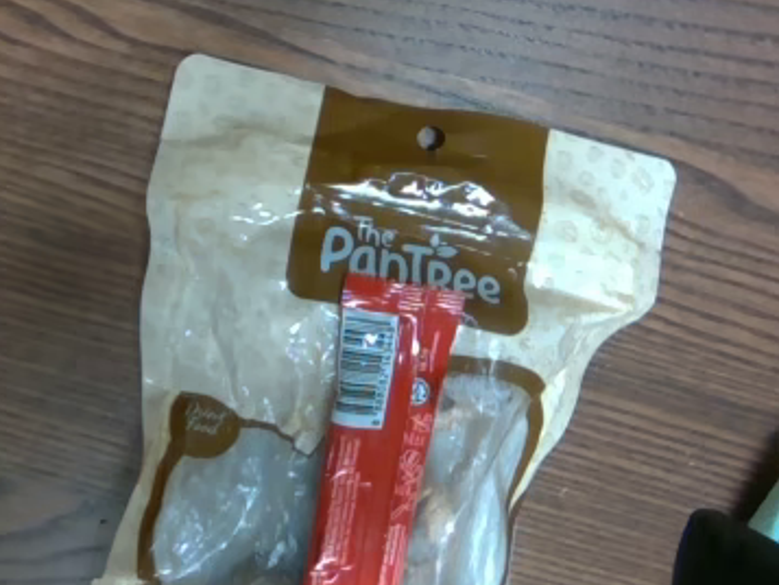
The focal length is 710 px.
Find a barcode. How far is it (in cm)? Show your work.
Position in the image: (369, 328)
Edge pixels: (359, 427), (371, 312)
Size in the image = √((371 − 359)² + (427 − 312)²) = 116 px
True size ≈ 3.2 cm
Depth = focal length × true size / size in the image = 710 × 3.2 / 116 = 19.6 cm
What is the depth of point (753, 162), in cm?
21.7
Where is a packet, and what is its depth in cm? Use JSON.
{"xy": [317, 182], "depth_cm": 20.3}
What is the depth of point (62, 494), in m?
0.241
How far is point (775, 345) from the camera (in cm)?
22.9
